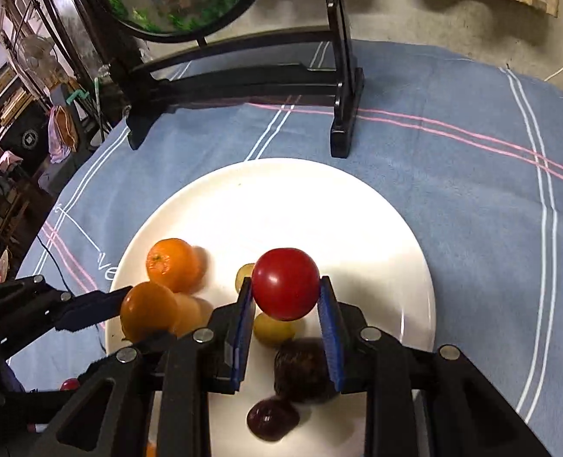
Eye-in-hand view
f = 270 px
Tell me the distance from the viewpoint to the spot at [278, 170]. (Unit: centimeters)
22.1 centimeters
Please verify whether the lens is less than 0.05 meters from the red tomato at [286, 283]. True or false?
false
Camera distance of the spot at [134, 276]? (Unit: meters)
0.217 meters
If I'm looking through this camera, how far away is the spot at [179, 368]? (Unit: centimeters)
6.3 centimeters
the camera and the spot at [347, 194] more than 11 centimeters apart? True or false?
true
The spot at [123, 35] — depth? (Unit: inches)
37.8 inches
